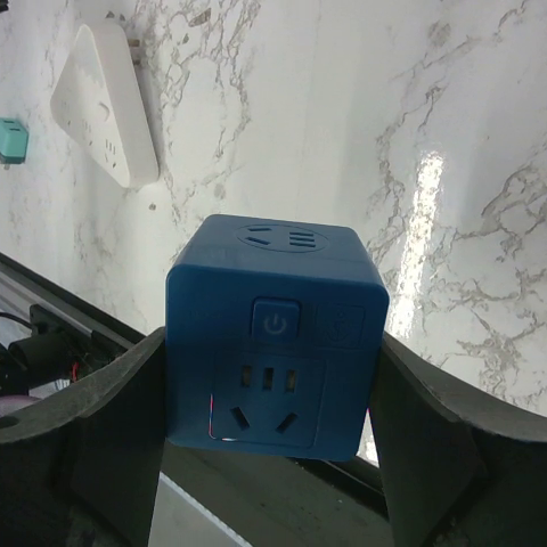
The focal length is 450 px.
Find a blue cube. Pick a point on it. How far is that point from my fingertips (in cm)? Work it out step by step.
Where the fingertips would meet: at (269, 336), depth ≈ 14.9 cm
Blue cube: at (278, 304), depth ≈ 11.6 cm
Ahead = object depth - fingertip depth = 11.6 - 14.9 = -3.3 cm
Right of the fingertips ≈ 0.3 cm
Down from the fingertips ≈ -1.3 cm
Distance = √(ahead² + right² + down²) = √((-3.3)² + 0.3² + (-1.3)²) = 3.6 cm
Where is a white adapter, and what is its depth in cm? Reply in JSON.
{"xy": [98, 108], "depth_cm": 38.4}
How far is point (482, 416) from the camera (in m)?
0.07
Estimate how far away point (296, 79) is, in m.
0.30
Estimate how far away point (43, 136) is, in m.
0.53
